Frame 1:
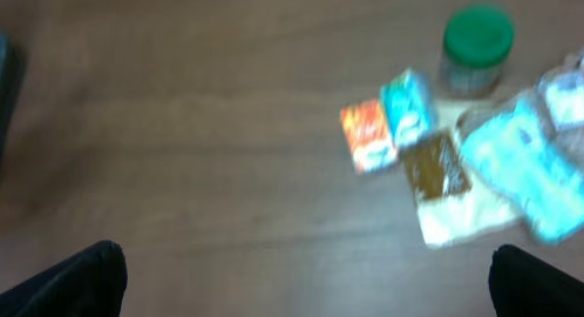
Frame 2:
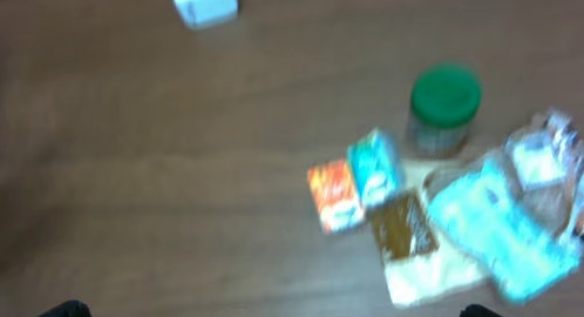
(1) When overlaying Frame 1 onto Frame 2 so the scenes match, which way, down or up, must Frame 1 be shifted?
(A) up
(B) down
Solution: B
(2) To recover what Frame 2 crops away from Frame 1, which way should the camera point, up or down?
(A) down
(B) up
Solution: A
